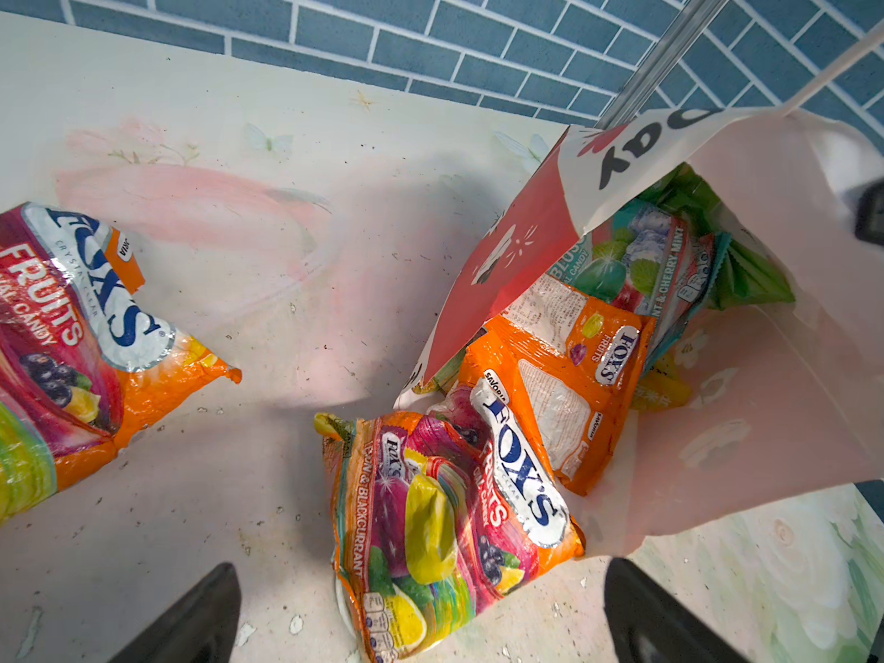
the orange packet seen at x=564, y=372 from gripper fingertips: 8.2 in.
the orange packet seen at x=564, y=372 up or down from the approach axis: Down.
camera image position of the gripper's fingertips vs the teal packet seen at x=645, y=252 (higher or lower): Lower.
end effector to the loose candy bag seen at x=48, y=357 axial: 3.5 in.
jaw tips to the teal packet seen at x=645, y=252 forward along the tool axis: 7.8 in.
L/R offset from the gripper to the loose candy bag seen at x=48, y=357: Left 6.4 in.
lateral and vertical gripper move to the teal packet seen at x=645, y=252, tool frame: Right 6.2 in, up 1.4 in.
